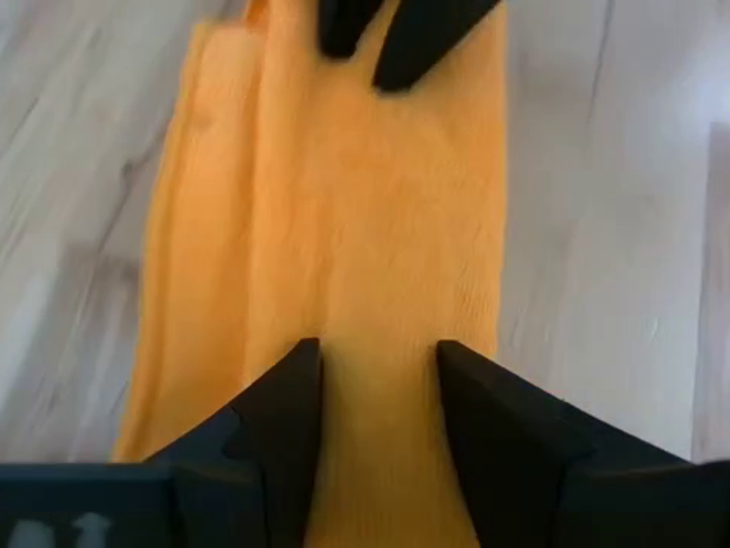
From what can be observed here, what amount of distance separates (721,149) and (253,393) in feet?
0.474

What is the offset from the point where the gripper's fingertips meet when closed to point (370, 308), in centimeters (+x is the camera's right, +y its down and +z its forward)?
(-0.1, -1.3, -0.3)

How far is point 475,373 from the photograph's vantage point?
0.288 ft

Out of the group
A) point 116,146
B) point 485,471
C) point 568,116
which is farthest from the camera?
point 568,116

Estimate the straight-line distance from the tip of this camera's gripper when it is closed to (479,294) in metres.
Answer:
0.029

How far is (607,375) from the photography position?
0.118 meters

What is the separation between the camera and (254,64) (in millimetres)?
117

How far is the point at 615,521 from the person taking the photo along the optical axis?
0.163 ft

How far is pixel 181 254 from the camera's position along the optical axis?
0.337 ft

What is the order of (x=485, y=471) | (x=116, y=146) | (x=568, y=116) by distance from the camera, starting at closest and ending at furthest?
1. (x=485, y=471)
2. (x=116, y=146)
3. (x=568, y=116)

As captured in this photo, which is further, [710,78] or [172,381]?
[710,78]

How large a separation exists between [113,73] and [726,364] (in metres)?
0.163

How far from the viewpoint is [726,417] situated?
12.3 cm

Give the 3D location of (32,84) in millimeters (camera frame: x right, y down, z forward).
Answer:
(-75, -43, 105)

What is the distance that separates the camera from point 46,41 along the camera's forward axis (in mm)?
108

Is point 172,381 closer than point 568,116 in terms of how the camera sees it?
Yes

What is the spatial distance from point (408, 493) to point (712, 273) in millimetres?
97

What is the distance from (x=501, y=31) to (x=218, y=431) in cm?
12.0

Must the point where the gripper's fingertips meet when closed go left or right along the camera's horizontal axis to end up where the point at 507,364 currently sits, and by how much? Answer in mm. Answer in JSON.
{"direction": "right", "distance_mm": 30}

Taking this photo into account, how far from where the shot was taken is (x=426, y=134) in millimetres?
120

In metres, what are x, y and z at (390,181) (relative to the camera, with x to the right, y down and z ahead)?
(0.006, -0.021, 0.115)

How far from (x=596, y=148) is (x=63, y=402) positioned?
14.0cm

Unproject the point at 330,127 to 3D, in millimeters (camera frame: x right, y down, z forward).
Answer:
(-8, -35, 118)

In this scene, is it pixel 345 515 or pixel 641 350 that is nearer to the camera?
pixel 345 515

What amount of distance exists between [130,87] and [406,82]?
0.065 m

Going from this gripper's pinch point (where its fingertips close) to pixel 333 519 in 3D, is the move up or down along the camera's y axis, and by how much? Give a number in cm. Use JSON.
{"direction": "down", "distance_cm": 2.9}

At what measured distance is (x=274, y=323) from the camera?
4.03 inches
